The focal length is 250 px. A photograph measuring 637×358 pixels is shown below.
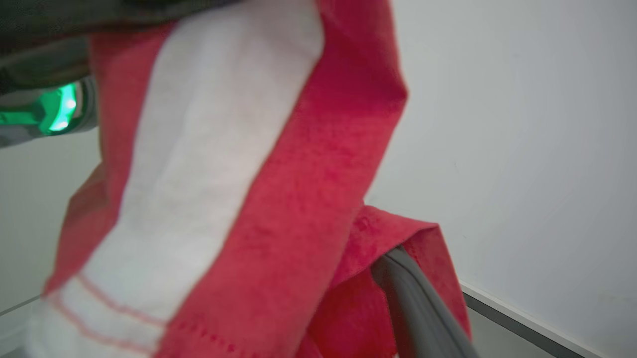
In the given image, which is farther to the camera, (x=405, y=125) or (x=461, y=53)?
(x=405, y=125)

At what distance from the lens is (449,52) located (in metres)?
0.502

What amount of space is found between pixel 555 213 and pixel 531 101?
227mm

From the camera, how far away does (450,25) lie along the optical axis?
18.99 inches

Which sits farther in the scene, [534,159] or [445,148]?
[445,148]

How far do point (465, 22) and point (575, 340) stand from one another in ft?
2.391

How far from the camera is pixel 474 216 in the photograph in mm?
585

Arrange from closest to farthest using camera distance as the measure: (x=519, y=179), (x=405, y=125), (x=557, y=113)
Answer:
(x=557, y=113) → (x=519, y=179) → (x=405, y=125)

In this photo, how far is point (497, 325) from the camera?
1.922ft

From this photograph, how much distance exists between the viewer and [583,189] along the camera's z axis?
1.387 feet

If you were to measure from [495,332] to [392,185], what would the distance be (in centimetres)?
45.3

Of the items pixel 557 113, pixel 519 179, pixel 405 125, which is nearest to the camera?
pixel 557 113

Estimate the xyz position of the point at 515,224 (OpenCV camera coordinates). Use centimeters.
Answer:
(44.2, 6.0, 52.8)

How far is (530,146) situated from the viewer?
18.13 inches

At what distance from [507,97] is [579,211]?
10.20 inches

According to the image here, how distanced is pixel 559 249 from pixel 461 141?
30.2 centimetres

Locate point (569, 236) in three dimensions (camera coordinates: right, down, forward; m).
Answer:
(0.506, 0.078, 0.462)

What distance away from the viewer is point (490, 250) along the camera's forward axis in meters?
0.585

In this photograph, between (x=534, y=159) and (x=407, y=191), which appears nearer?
(x=534, y=159)

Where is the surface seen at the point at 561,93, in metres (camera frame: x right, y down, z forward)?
(0.428, -0.184, 0.401)

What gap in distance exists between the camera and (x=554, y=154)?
437mm

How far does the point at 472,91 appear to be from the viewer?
0.498 meters

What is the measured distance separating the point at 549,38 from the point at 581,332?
23.97 inches
